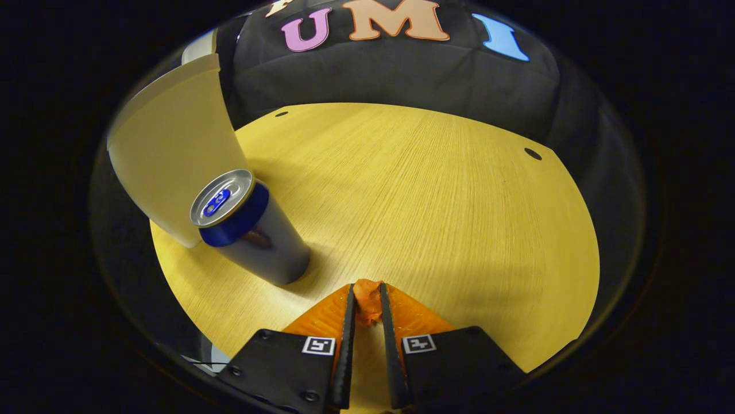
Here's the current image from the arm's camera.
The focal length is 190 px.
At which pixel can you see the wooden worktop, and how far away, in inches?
[436, 195], 9 inches

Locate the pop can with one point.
[246, 227]

